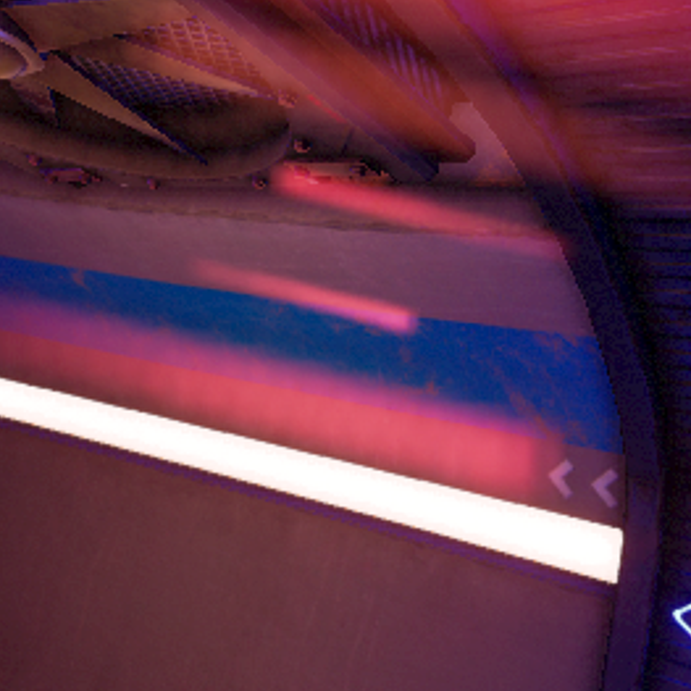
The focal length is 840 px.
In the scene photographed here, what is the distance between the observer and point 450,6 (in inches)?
197

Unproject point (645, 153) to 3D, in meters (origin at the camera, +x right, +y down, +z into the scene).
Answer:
(2.33, -1.50, 6.37)

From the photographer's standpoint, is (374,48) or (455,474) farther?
(455,474)

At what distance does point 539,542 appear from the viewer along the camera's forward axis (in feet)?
36.4

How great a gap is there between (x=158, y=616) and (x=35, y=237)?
239 inches

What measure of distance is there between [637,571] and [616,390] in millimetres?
2043

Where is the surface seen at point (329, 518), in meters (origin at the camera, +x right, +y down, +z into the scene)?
(-0.21, 2.40, 12.26)

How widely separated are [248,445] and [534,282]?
629 centimetres

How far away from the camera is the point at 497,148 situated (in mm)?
8026

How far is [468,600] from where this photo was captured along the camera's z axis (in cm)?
1106

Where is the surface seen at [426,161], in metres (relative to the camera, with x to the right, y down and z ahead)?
(0.68, -1.53, 6.78)

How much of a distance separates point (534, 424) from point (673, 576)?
2.21 metres

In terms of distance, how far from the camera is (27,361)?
14740mm

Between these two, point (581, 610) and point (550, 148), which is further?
point (581, 610)

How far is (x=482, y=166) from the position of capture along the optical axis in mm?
8368

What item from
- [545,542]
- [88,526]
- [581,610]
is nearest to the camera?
[581,610]

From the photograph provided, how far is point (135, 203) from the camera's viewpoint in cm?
1113

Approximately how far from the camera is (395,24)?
626 cm

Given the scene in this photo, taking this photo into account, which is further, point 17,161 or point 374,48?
point 17,161

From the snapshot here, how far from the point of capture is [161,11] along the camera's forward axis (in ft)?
18.1

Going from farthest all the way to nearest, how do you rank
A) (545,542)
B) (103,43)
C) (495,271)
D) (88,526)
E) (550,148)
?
1. (88,526)
2. (545,542)
3. (495,271)
4. (103,43)
5. (550,148)

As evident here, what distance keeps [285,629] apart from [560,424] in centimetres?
505

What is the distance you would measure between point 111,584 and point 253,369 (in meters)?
4.26
